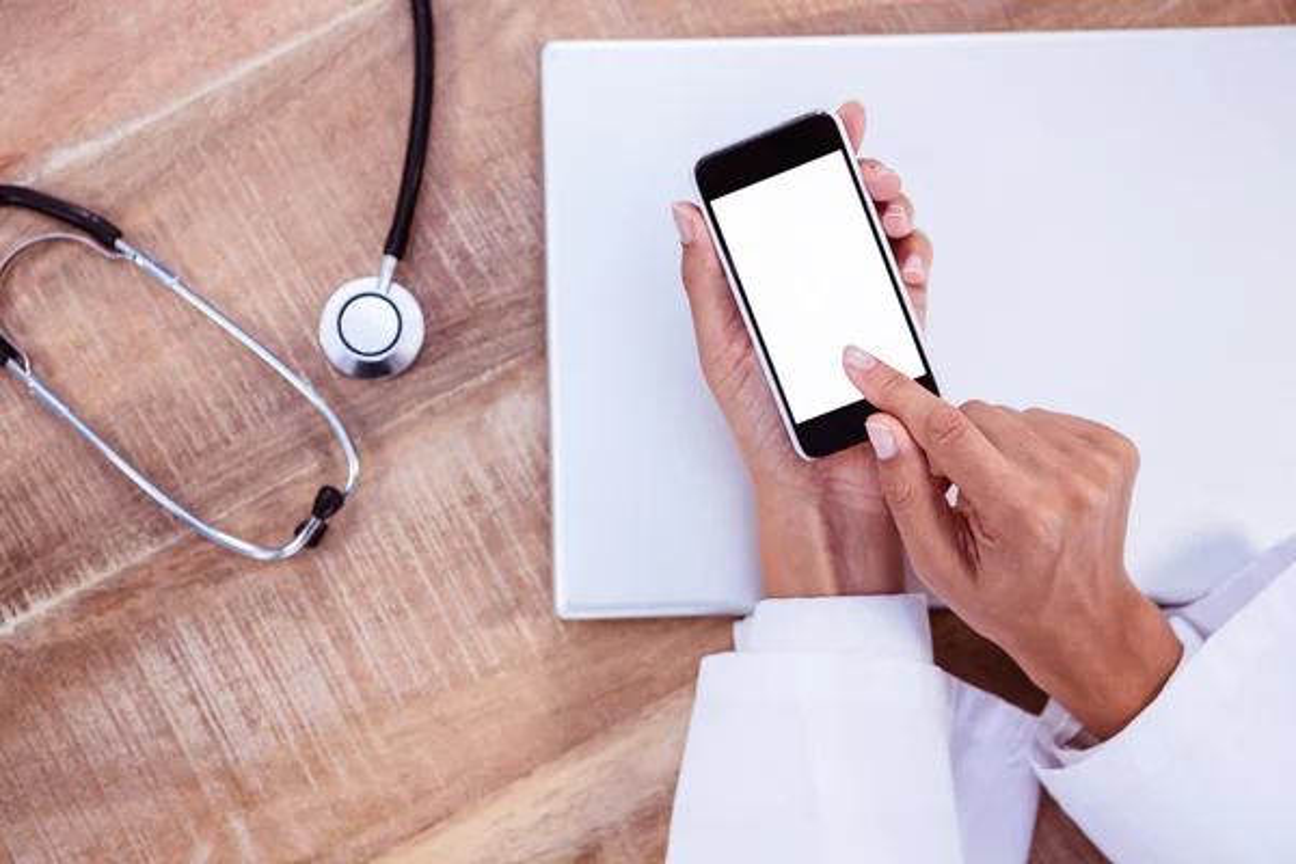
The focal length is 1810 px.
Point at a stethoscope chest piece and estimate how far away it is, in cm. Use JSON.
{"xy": [372, 329], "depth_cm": 73.6}
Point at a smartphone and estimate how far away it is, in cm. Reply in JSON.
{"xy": [811, 273], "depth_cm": 69.4}
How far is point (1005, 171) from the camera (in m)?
0.743
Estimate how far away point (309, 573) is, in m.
0.746
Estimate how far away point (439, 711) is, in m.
0.745
